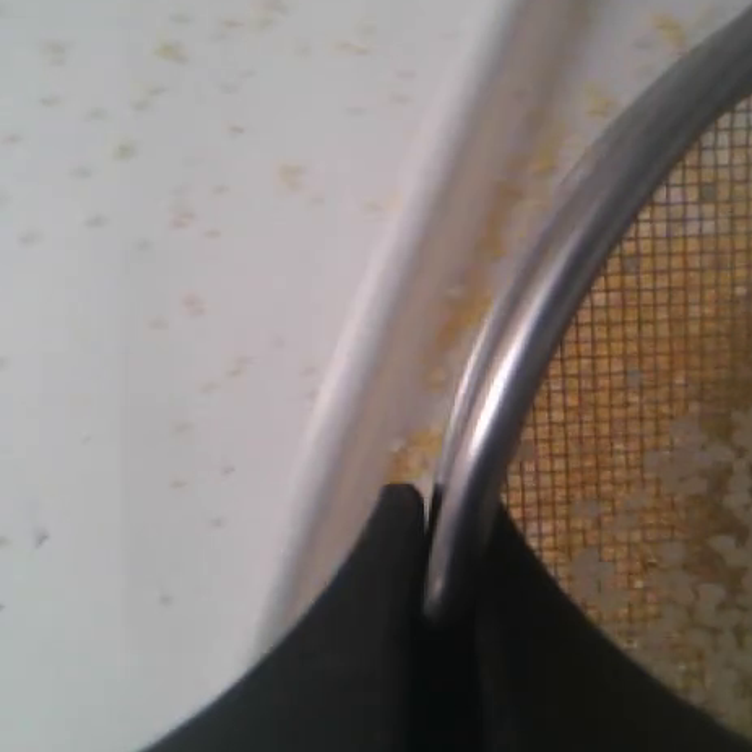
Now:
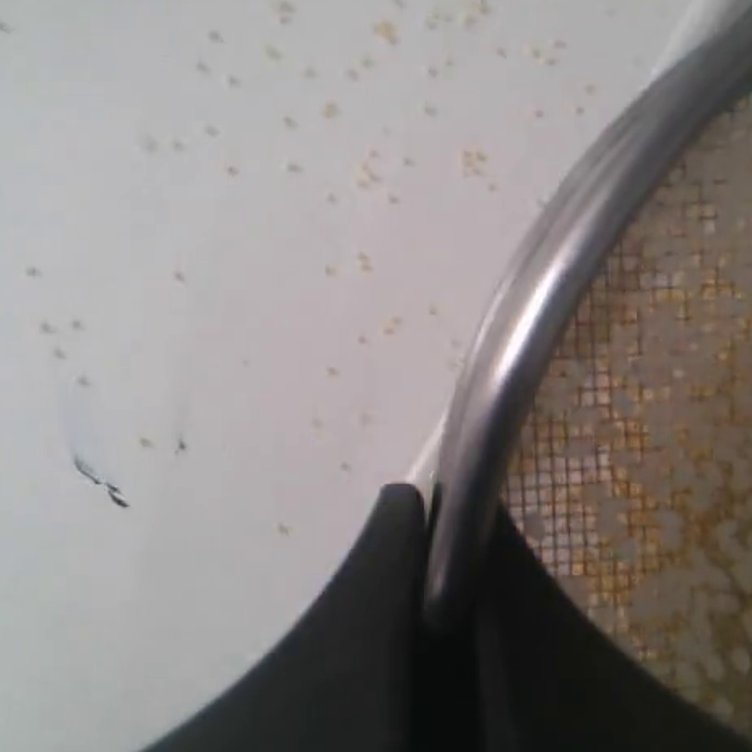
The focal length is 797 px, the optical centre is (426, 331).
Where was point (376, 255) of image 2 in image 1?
[206, 302]
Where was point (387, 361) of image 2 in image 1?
[243, 408]
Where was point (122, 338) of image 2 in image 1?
out of view
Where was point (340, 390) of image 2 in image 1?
[199, 448]
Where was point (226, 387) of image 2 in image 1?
[77, 469]
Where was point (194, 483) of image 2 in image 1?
[66, 571]
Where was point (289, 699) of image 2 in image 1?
on the gripper
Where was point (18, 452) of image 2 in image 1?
out of view
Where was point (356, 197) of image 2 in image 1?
[171, 246]
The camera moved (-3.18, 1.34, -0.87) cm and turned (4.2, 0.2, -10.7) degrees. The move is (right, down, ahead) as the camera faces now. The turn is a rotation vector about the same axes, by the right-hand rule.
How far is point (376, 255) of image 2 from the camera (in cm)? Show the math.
In image 1: (206, 302)
Lens distortion: small
Without the rotation = (206, 302) rotated by (-4.2, -0.2, 10.7) degrees = (207, 320)
Shift in x = 207 - 376 = -169 px
Pixels from centre = 207 - 426 = -219 px
Depth = (focal length · move right - pixels from centre · move ahead) / shift = (797 · (-3.18) - (-219) · (-0.87)) / (-169) = (-2534.46 - 190.53) / (-169) = -2724.99 / (-169) = 16.1 cm
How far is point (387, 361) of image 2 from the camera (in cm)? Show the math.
In image 1: (243, 408)
Lens distortion: small
Without the rotation = (243, 408) rotated by (-4.2, -0.2, 10.7) degrees = (222, 431)
Shift in x = 222 - 387 = -165 px
Pixels from centre = 222 - 426 = -204 px
Depth = (focal length · move right - pixels from centre · move ahead) / shift = (797 · (-3.18) - (-204) · (-0.87)) / (-165) = (-2534.46 - 177.48) / (-165) = -2711.94 / (-165) = 16.4 cm
